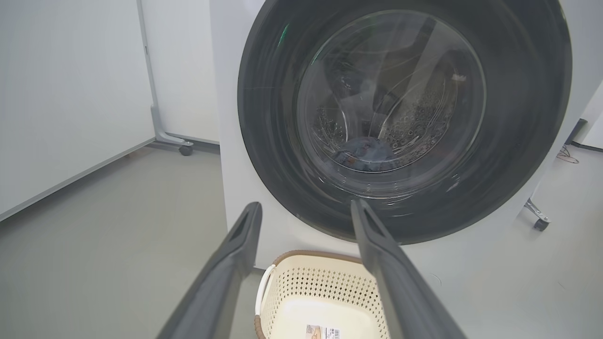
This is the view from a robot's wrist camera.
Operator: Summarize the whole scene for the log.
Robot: Two dark gripper fingers point toward a white front-loader with a dark-rimmed round glass door. A cream perforated basket with a couple of small printed items inside sits on the grey floor below. White panels on wheeled feet stand around the area.
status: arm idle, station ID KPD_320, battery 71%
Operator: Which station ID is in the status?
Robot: KPD_320
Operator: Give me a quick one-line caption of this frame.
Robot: A wrist-camera view of a front-loading washing machine with a closed round door and a cream laundry basket on the floor below it.
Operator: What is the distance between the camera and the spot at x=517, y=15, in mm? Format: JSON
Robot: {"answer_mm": 245}
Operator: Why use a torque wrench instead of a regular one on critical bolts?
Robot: It lets you tighten to a specified torque, so bolts are neither too loose nor overstressed.
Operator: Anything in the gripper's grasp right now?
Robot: No, nothing held
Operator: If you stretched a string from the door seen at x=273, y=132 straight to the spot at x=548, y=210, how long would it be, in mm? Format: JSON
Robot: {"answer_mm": 1359}
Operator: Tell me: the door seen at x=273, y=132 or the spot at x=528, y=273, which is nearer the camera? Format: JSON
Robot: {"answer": "door seen at x=273, y=132"}
